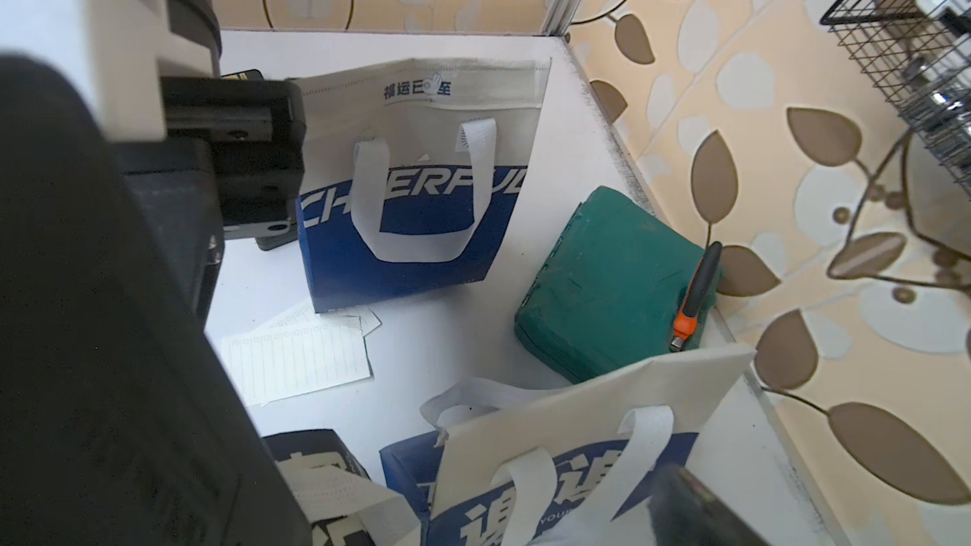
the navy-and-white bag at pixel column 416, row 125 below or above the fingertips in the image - above
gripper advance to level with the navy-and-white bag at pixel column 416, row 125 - 269 mm
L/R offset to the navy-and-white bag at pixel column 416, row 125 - left 9 mm
